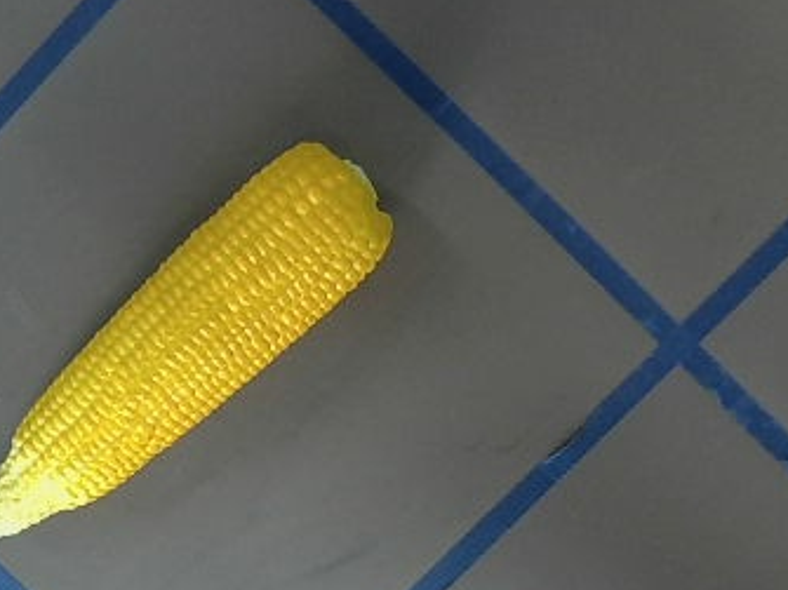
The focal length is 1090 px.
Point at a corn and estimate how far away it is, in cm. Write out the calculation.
Position in the image: (302, 233)
Endpoints: (127, 304), (218, 403)
Size in pixels = sqrt((218 - 127)^2 + (403 - 304)^2) = 134 px
Actual size: about 4.6 cm
Distance = focal length * actual size / size in pixels = 1090 * 4.6 / 134 = 37.4 cm
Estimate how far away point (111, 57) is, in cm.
39.9
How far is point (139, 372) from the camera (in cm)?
36.4
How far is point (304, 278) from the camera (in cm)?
35.8
